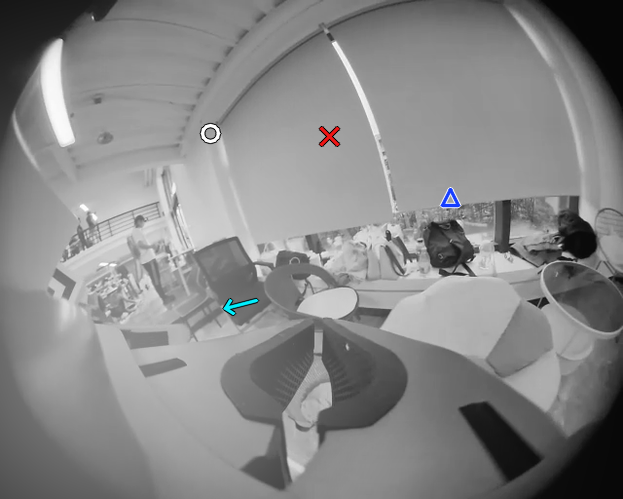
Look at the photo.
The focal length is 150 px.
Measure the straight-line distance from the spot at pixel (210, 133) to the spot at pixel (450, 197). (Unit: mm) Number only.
2658

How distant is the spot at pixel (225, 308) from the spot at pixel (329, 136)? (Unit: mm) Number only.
1475

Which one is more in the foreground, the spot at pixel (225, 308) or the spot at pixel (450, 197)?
spot at pixel (450, 197)

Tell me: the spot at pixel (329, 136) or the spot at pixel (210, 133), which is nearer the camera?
spot at pixel (329, 136)

